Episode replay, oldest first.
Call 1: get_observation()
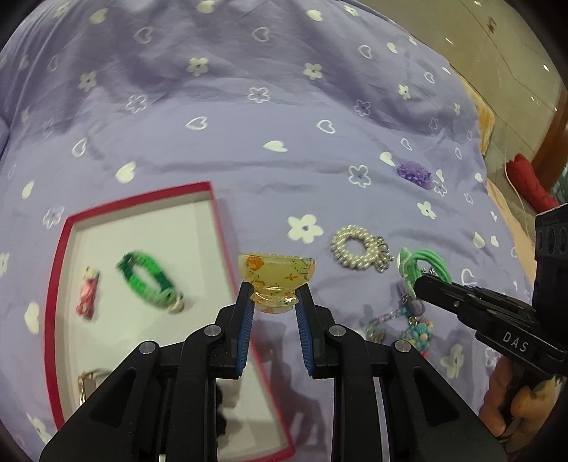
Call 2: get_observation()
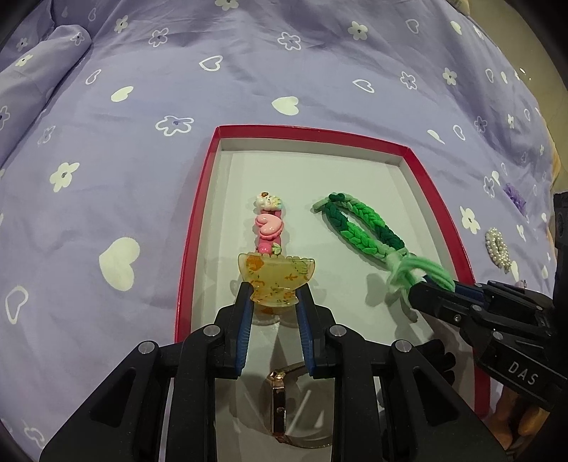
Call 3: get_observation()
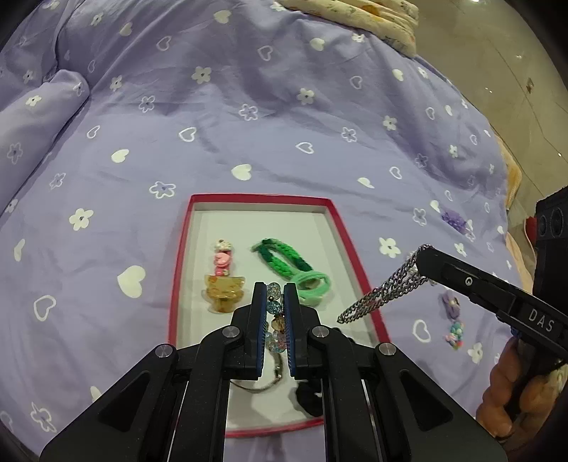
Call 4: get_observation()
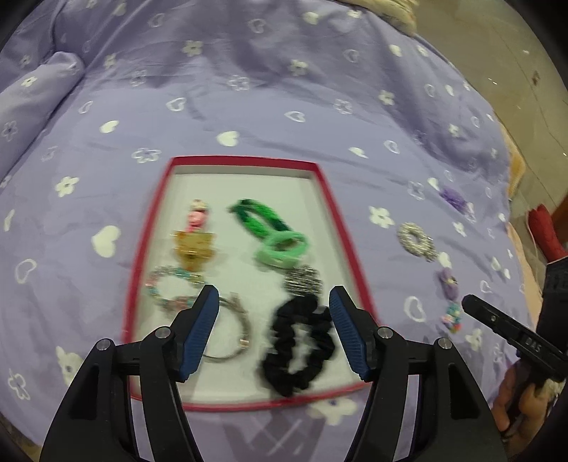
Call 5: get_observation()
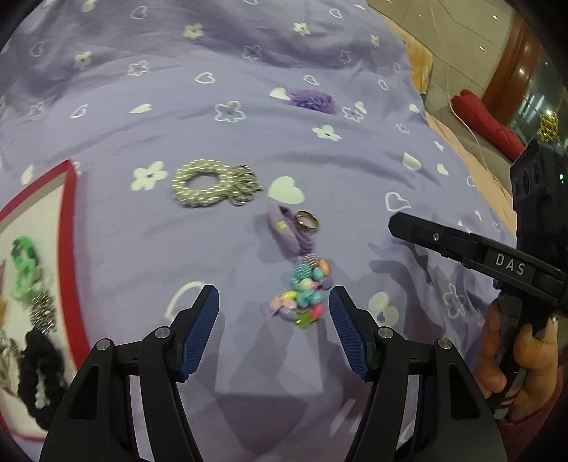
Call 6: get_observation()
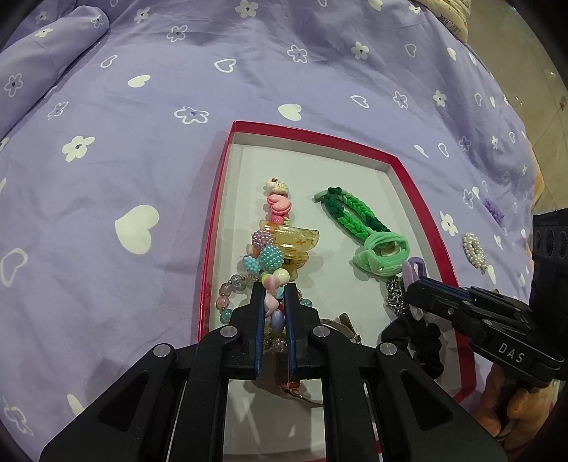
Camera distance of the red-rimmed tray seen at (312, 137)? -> About 23.0 centimetres from the camera.
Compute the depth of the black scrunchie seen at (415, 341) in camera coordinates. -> Its depth is about 12.3 centimetres.
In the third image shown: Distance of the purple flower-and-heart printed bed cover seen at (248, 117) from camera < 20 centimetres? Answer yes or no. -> no
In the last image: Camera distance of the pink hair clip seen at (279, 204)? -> About 17.4 centimetres.
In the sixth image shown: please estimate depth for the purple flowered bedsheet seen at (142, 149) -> Looks like 17.7 centimetres.
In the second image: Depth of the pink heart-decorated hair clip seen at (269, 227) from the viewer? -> Somewhere near 15.0 centimetres.
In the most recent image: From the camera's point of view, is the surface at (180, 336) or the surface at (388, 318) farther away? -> It's the surface at (388, 318).
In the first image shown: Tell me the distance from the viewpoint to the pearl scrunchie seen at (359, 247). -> Looks like 25.3 centimetres.
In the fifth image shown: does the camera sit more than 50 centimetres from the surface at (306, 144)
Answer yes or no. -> no
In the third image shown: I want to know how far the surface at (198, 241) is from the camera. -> Roughly 27.3 centimetres.
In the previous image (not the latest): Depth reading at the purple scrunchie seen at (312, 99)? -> Looks like 30.6 centimetres.
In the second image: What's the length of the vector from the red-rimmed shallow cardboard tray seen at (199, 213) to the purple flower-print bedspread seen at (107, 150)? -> Roughly 15.4 centimetres in a straight line.
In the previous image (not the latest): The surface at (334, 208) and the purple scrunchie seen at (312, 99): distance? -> About 21.0 centimetres, straight-line.
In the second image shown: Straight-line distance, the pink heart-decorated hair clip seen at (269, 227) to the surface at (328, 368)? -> About 10.1 centimetres apart.
